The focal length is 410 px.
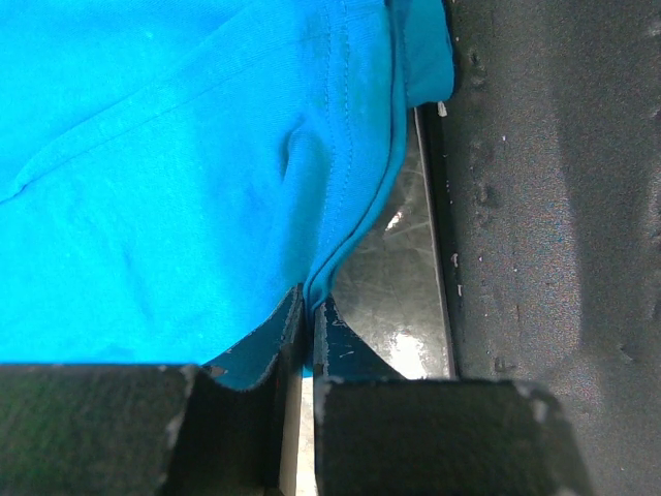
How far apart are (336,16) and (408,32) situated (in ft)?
0.074

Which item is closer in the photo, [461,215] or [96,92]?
[461,215]

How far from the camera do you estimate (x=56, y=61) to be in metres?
0.178

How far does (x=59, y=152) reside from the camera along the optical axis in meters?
0.190

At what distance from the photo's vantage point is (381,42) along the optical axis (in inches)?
4.62

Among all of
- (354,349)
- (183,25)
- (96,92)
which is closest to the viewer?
(354,349)

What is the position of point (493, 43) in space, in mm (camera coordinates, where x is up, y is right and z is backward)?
(64, 51, -124)

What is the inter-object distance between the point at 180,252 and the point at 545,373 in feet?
0.510

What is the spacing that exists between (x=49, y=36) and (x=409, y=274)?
18.6 cm

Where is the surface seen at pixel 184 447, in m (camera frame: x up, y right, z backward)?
(-0.016, -0.012, -0.032)

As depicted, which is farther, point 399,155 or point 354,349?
point 399,155

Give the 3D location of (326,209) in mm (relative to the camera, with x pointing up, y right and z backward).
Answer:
(15, -1, -144)

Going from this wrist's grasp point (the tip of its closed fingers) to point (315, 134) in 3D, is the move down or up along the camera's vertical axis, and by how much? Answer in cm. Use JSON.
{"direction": "up", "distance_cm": 5.7}

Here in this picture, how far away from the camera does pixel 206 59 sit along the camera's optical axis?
0.153m

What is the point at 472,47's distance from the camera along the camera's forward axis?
0.414 feet

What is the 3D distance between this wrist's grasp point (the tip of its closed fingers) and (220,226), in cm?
5.4

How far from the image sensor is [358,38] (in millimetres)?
119

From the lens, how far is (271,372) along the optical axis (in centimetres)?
7.4

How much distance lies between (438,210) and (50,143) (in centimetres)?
18.2

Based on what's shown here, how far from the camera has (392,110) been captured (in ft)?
0.409

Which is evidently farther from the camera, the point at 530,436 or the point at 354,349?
the point at 354,349

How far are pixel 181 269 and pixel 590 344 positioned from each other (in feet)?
0.541

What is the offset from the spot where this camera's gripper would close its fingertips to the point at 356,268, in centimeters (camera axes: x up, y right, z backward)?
(1.1, 1.7, -1.0)

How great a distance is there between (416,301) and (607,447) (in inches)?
3.17

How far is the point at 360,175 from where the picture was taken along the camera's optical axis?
0.431ft

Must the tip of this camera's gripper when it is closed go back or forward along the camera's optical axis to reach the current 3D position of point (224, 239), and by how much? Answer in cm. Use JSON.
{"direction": "forward", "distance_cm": 2.4}

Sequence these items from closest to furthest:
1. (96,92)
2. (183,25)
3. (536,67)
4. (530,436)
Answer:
(530,436)
(536,67)
(183,25)
(96,92)
